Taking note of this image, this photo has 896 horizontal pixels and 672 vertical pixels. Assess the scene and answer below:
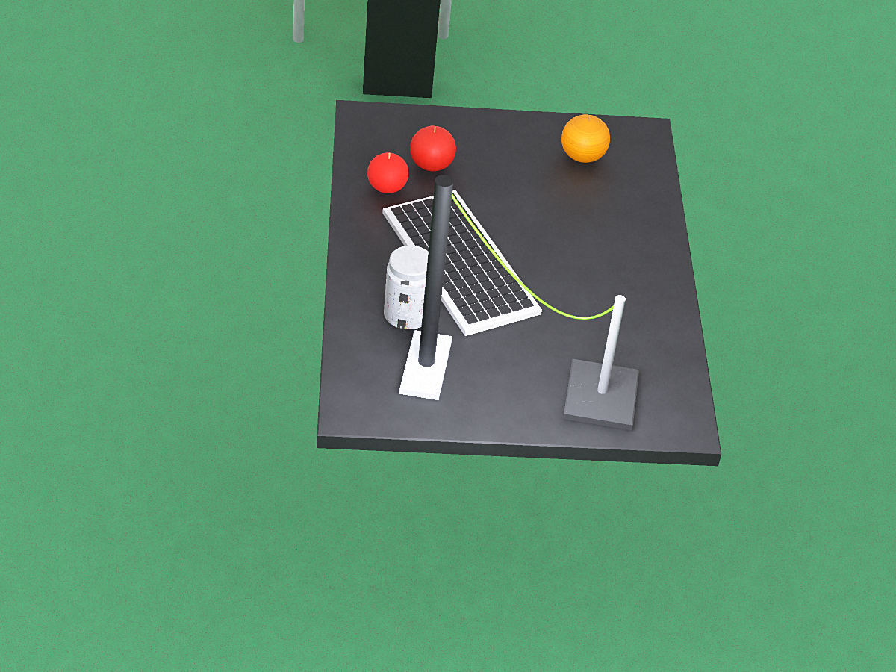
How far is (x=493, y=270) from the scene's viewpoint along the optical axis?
2839 mm

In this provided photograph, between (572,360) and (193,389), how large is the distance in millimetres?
1328

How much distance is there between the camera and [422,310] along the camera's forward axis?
272.8 centimetres

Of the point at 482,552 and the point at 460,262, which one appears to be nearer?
the point at 460,262

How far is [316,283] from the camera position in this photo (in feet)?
13.43

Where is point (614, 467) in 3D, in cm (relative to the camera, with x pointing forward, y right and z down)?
(376.8, 34.4, 27.0)

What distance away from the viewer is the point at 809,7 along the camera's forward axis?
5.03 metres

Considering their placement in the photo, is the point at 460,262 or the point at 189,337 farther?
the point at 189,337

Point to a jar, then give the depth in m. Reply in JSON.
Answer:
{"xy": [405, 287], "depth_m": 2.687}

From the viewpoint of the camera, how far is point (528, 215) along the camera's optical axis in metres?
2.96

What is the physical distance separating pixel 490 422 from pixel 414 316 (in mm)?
212

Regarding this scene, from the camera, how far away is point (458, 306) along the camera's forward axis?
2.77 m

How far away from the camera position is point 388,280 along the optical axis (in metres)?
2.71

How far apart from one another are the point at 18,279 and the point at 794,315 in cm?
173.3

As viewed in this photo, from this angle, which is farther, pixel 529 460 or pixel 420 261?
pixel 529 460

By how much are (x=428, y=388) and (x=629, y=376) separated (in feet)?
0.99

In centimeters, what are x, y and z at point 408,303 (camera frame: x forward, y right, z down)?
(271.0, -5.8, -4.8)

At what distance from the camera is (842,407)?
155.21 inches
